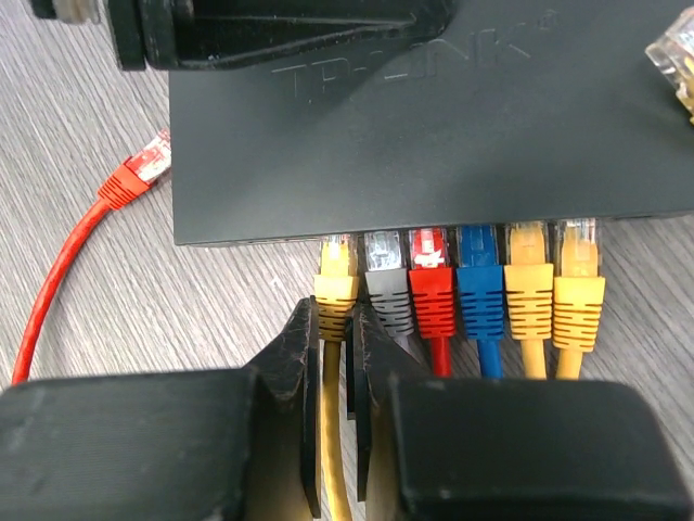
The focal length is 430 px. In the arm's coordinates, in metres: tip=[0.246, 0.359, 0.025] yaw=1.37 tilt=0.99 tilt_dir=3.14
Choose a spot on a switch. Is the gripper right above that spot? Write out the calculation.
Switch: at (434, 141)
Where the gripper would land: (340, 311)
Offset right in the picture ≈ 0.035 m
Offset up in the picture ≈ 0.049 m
Picture right, in the arm's axes = (cos(yaw), sin(yaw)) = (cos(1.37), sin(1.37)) = (0.199, 0.980)
Picture up, in the arm's axes = (-sin(yaw), cos(yaw)) = (-0.980, 0.199)
Move = offset right · picture right + offset up · picture up = 0.035 · (0.199, 0.980) + 0.049 · (-0.980, 0.199) = (-0.041, 0.044) m
New position = tip + move = (0.246, 0.359) + (-0.041, 0.044) = (0.205, 0.403) m
Length of the move = √((-0.041)² + 0.044²) = 0.060 m
Lined up (within 0.02 m)? 0.060 ≥ 0.02, so no
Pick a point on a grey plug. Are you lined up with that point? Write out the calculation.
Grey plug: at (385, 277)
Where the gripper would land: (340, 311)
Offset right in the picture ≈ 0.019 m
Offset up in the picture ≈ 0.011 m
Picture right, in the arm's axes = (cos(yaw), sin(yaw)) = (cos(1.37), sin(1.37)) = (0.199, 0.980)
Picture up, in the arm's axes = (-sin(yaw), cos(yaw)) = (-0.980, 0.199)
Move = offset right · picture right + offset up · picture up = 0.019 · (0.199, 0.980) + 0.011 · (-0.980, 0.199) = (-0.007, 0.021) m
New position = tip + move = (0.246, 0.359) + (-0.007, 0.021) = (0.239, 0.380) m
Length of the move = √((-0.007)² + 0.021²) = 0.022 m
Lined up (within 0.02 m)? 0.022 ≥ 0.02, so no
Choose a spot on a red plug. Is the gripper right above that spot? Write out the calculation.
Red plug: at (429, 284)
Where the gripper would land: (340, 311)
Offset right in the picture ≈ 0.033 m
Offset up in the picture ≈ 0.009 m
Picture right, in the arm's axes = (cos(yaw), sin(yaw)) = (cos(1.37), sin(1.37)) = (0.199, 0.980)
Picture up, in the arm's axes = (-sin(yaw), cos(yaw)) = (-0.980, 0.199)
Move = offset right · picture right + offset up · picture up = 0.033 · (0.199, 0.980) + 0.009 · (-0.980, 0.199) = (-0.002, 0.034) m
New position = tip + move = (0.246, 0.359) + (-0.002, 0.034) = (0.244, 0.393) m
Length of the move = √((-0.002)² + 0.034²) = 0.034 m
Lined up (within 0.02 m)? 0.034 ≥ 0.02, so no
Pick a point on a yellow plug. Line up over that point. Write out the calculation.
Yellow plug: at (336, 277)
Where the gripper would land: (340, 311)
Offset right in the picture ≈ 0.003 m
Offset up in the picture ≈ 0.011 m
Picture right, in the arm's axes = (cos(yaw), sin(yaw)) = (cos(1.37), sin(1.37)) = (0.199, 0.980)
Picture up, in the arm's axes = (-sin(yaw), cos(yaw)) = (-0.980, 0.199)
Move = offset right · picture right + offset up · picture up = 0.003 · (0.199, 0.980) + 0.011 · (-0.980, 0.199) = (-0.010, 0.005) m
New position = tip + move = (0.246, 0.359) + (-0.010, 0.005) = (0.236, 0.364) m
Length of the move = √((-0.010)² + 0.005²) = 0.011 m
Lined up before the move (within 0.02 m)? 0.011 < 0.02, so yes
